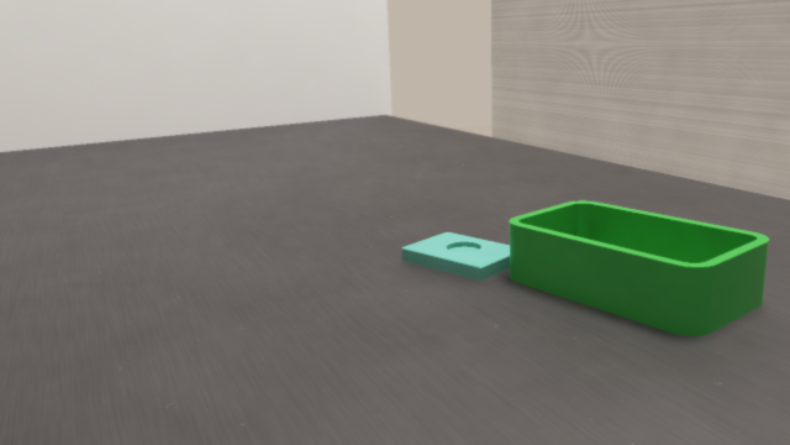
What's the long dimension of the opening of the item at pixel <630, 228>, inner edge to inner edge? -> 4 inches
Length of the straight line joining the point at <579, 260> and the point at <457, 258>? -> 3 inches
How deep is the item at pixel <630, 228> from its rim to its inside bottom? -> 1 inch
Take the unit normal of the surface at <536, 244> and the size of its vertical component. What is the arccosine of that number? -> 90°
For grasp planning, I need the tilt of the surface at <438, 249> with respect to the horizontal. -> 0°
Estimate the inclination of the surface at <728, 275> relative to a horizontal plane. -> 90°
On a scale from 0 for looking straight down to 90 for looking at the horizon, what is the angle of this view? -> 75°
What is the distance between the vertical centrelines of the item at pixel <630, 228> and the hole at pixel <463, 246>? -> 4 inches
